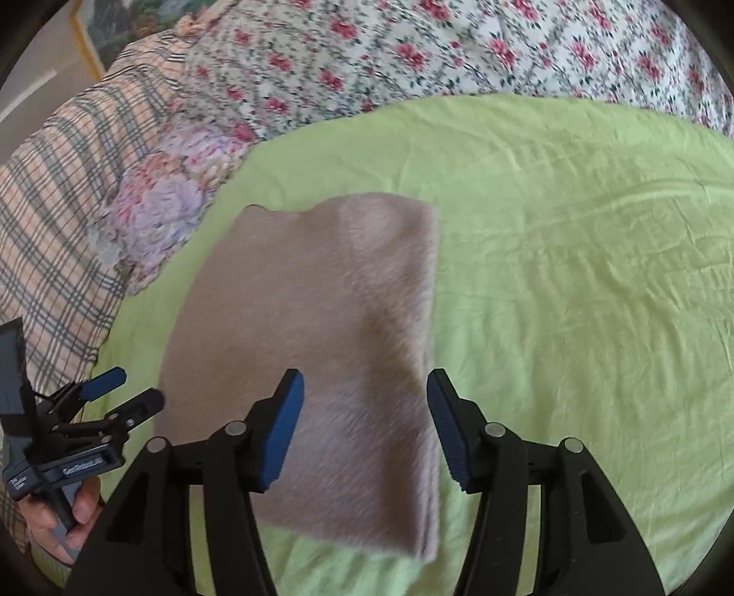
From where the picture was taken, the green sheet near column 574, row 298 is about 17 cm away.
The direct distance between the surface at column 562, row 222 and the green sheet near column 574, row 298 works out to 9 cm.
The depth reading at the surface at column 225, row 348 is 18 cm.
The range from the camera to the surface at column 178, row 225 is 47 cm.
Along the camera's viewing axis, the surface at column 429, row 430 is 12 cm out.
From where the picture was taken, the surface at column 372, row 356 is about 15 cm away.
